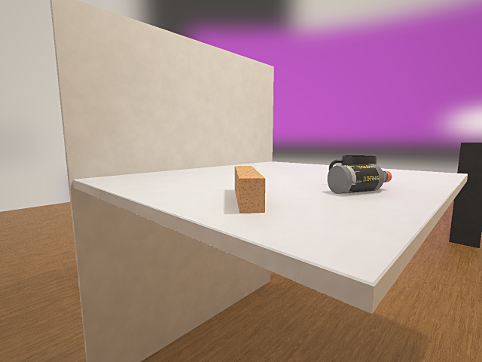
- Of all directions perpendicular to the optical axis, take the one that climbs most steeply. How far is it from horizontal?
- roughly 81 deg
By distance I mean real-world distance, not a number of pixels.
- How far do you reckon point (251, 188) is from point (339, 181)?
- roughly 0.27 metres
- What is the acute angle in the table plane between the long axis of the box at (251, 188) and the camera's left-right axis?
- roughly 87 deg
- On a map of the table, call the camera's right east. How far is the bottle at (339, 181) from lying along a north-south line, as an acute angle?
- roughly 69 deg
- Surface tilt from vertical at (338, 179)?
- roughly 0 deg
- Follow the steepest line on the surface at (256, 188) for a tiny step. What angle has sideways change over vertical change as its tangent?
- roughly 0 deg
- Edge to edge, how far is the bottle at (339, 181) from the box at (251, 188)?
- roughly 0.18 metres
